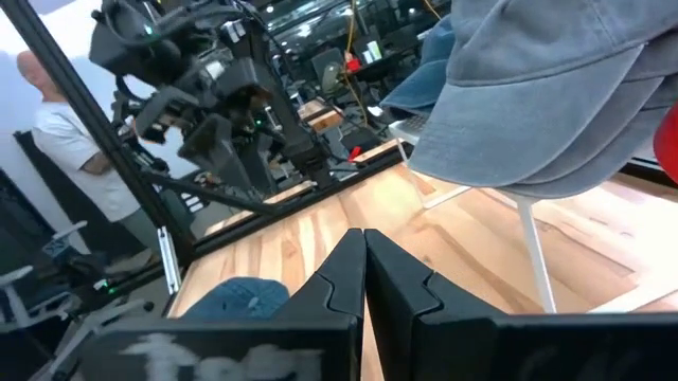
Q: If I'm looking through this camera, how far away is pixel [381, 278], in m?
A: 0.083 meters
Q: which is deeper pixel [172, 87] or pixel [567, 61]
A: pixel [172, 87]
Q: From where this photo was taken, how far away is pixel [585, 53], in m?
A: 0.217 meters
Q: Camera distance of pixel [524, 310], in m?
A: 0.340 meters
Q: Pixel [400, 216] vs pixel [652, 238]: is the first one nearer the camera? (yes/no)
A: no
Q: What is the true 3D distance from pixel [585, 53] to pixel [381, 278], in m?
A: 0.226 meters
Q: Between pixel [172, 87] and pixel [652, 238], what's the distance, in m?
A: 0.516 meters
